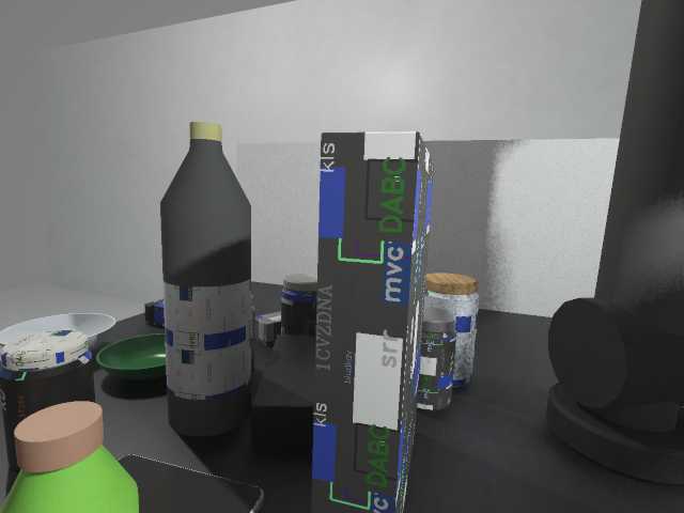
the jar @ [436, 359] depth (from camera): 16.9 inches
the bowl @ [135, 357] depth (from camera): 21.4 inches
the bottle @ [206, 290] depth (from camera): 14.3 inches
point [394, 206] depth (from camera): 7.9 inches
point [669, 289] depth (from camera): 13.4 inches
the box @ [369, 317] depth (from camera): 8.4 inches
